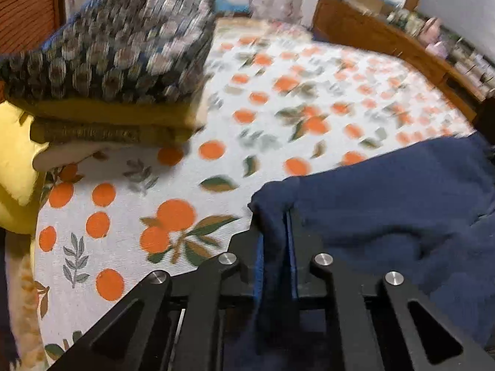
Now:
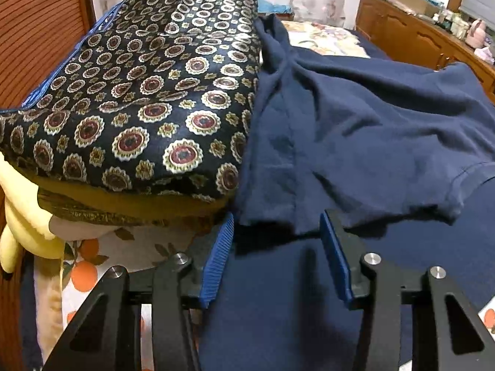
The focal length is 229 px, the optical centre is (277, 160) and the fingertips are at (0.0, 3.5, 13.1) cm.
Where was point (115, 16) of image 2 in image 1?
out of view
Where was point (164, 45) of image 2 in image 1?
[143, 18]
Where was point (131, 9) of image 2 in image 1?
out of view
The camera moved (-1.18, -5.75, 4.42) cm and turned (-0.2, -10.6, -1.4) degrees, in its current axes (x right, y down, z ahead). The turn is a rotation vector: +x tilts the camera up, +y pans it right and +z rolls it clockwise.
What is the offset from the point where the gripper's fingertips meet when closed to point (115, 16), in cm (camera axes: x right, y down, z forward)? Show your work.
In image 1: out of view, so can't triangulate
Estimated depth ≈ 16.7 cm
Right of the camera ≈ -18.0 cm
Down from the camera ≈ -16.1 cm
From the fingertips = (right, down, depth) - fingertips = (-18.0, -16.1, 16.7) - (0.0, 3.5, 13.1) = (-18.0, -19.6, 3.6) cm
Between the fingers? no
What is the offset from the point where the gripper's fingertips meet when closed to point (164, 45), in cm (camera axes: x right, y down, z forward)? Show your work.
In image 1: (143, 18)
Lens distortion: too large to triangulate
Estimated depth ≈ 14.1 cm
Right of the camera ≈ -8.6 cm
Down from the camera ≈ -8.7 cm
From the fingertips = (right, down, depth) - fingertips = (-8.6, -8.7, 14.1) - (0.0, 3.5, 13.1) = (-8.6, -12.2, 1.0) cm
Between the fingers? no
